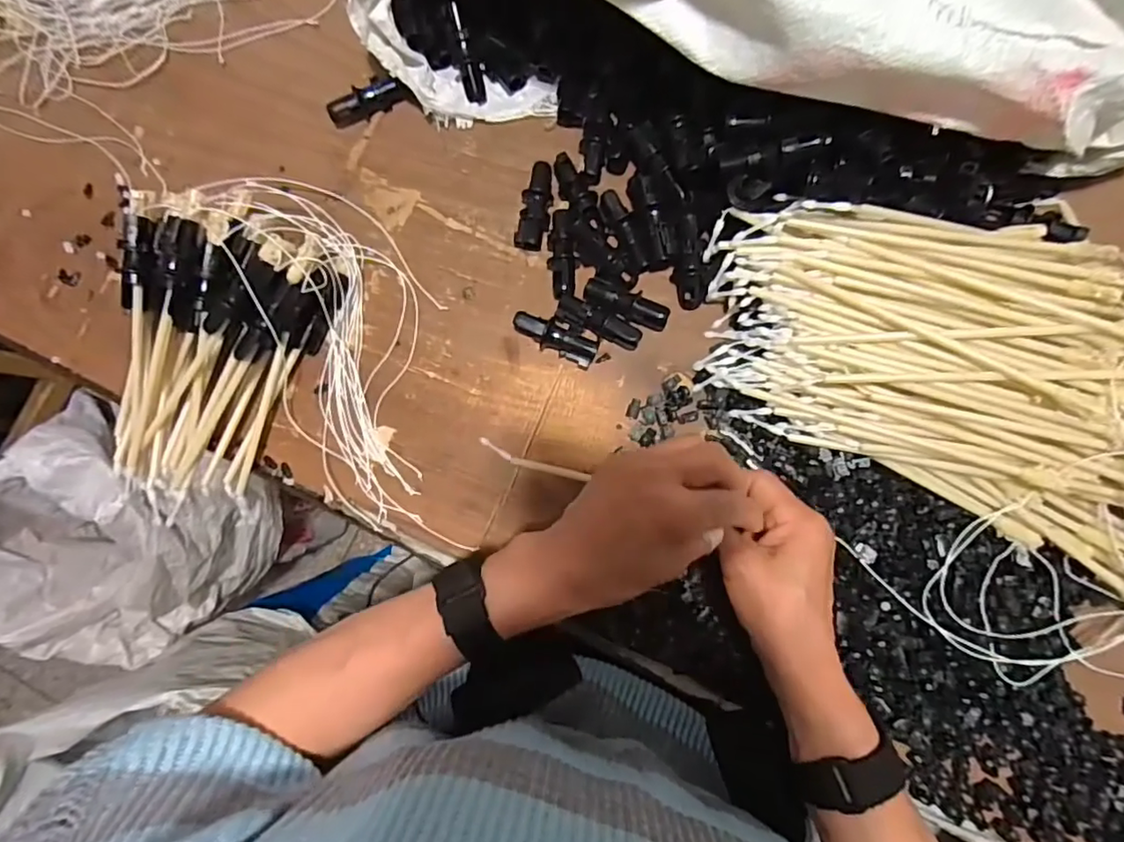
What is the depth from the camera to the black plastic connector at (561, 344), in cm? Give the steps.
Opposite edges: (513, 316), (595, 359)
Actual span across the view ≈ 7.0 cm
Apparent span = √((595 - 513)² + (359 - 316)²) = 93 px
Focal length ≈ 570 px
Distance from the camera = focal length × actual span / apparent span = 570 × 7.0 / 93 = 42.9 cm
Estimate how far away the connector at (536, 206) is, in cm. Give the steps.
Opposite edges: (545, 161), (528, 251)
Actual span across the view ≈ 7.2 cm
Apparent span = √((545 - 528)² + (251 - 161)²) = 92 px
Distance from the camera = focal length × actual span / apparent span = 570 × 7.2 / 92 = 44.6 cm
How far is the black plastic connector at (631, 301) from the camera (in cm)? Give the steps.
Opposite edges: (585, 285), (667, 322)
Actual span across the view ≈ 6.8 cm
Apparent span = √((667 - 585)² + (322 - 285)²) = 90 px
Distance from the camera = focal length × actual span / apparent span = 570 × 6.8 / 90 = 43.1 cm
